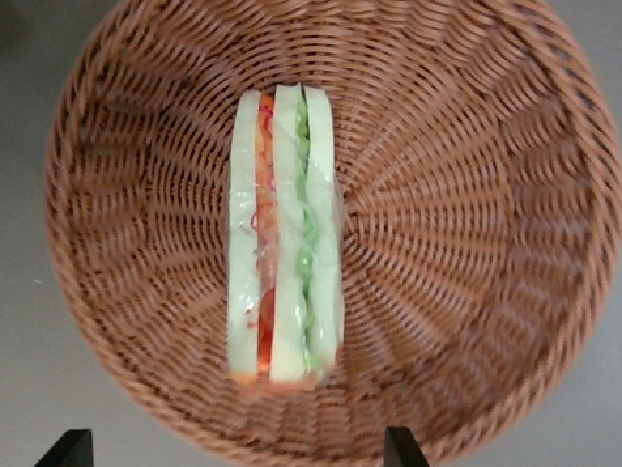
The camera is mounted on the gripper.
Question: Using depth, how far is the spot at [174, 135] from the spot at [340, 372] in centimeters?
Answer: 16.9 cm

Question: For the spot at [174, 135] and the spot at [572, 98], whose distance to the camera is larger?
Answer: the spot at [174, 135]

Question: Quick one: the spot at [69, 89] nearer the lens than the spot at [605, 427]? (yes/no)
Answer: yes

